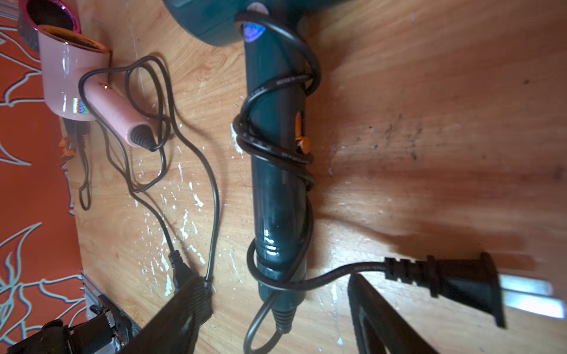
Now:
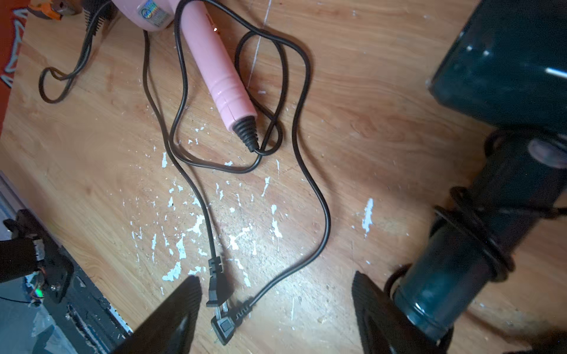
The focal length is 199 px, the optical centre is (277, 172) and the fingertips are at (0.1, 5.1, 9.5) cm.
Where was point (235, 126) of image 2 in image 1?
[132, 139]
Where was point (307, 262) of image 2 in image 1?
[220, 214]
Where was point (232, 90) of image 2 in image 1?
[119, 116]
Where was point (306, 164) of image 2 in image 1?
[186, 133]
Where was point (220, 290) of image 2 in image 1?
[179, 277]
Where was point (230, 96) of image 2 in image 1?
[120, 121]
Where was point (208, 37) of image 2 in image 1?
[100, 94]
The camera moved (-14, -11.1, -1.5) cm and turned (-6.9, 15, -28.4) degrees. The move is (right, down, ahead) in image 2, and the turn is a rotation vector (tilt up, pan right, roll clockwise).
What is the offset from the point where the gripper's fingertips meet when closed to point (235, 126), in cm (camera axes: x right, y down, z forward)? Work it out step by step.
Same point in image 1: (132, 139)
Lens distortion: small
Without the rotation = (132, 139) rotated by (6.9, -15, 28.4) degrees = (76, -1)
Disparity in x = 76 - 235 = -159 px
Pixels from centre = 76 - 277 = -201 px
Depth = (focal length · move right - pixels from centre · move ahead) / disparity = (199 · (-14) - (-201) · (-1.5)) / (-159) = (-2786 - 301.5) / (-159) = -3087.5 / (-159) = 19.4 cm
Right of the camera ≈ -4.1 cm
Down from the camera ≈ -4.2 cm
Offset = (right, down, depth) - fingertips = (-4.1, -4.2, 19.4) - (0.1, 5.1, 9.5) = (-4.2, -9.3, 9.9) cm
Between the fingers? no
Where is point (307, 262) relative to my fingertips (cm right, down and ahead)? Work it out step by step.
Same point in image 1: (220, 214)
Lens distortion: small
Without the rotation = (220, 214) rotated by (6.9, -15, 28.4) degrees = (151, 145)
Disparity in x = 151 - 307 = -156 px
Pixels from centre = 151 - 277 = -126 px
Depth = (focal length · move right - pixels from centre · move ahead) / disparity = (199 · (-14) - (-126) · (-1.5)) / (-156) = (-2786 - 189) / (-156) = -2975 / (-156) = 19.1 cm
Right of the camera ≈ 2.9 cm
Down from the camera ≈ 8.1 cm
Offset = (right, down, depth) - fingertips = (2.9, 8.1, 19.1) - (0.1, 5.1, 9.5) = (2.8, 3.0, 9.6) cm
Between the fingers? no
